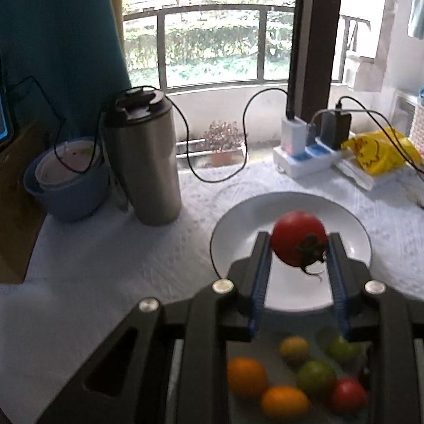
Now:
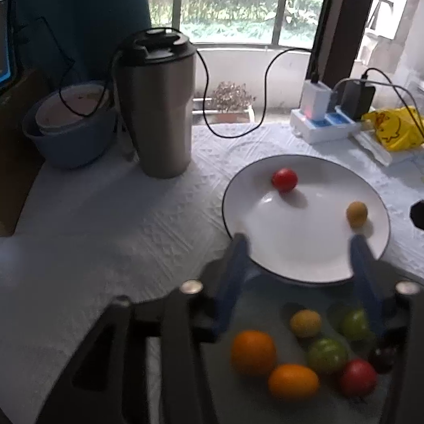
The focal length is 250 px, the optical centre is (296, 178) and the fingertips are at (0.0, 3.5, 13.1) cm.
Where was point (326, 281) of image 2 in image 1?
[312, 308]
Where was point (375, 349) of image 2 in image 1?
[364, 368]
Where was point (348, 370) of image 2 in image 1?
[337, 389]
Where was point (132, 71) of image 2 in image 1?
[116, 132]
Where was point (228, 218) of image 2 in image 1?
[216, 259]
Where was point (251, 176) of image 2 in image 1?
[237, 217]
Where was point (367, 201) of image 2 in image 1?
[348, 229]
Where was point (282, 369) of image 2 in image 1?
[272, 391]
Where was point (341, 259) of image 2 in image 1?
[326, 286]
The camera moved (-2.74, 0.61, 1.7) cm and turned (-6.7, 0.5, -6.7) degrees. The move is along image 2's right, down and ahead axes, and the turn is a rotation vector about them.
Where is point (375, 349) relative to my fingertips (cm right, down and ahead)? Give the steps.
In image 1: (364, 368)
Lens distortion: too large to triangulate
Estimated depth ≈ 16.0 cm
Right of the camera ≈ 6.4 cm
Down from the camera ≈ 13.9 cm
From the fingertips = (right, down, depth) - fingertips = (6.4, 13.9, 16.0) - (0.0, 3.5, 13.1) = (6.4, 10.4, 2.9) cm
Would closing now pinch that exact spot? no
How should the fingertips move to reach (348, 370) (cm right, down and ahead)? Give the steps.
In image 1: (337, 389)
Lens distortion: too large to triangulate
Estimated depth ≈ 14.3 cm
Right of the camera ≈ 3.9 cm
Down from the camera ≈ 14.4 cm
From the fingertips = (right, down, depth) - fingertips = (3.9, 14.4, 14.3) - (0.0, 3.5, 13.1) = (3.9, 10.9, 1.2) cm
Would closing now pinch that exact spot? no
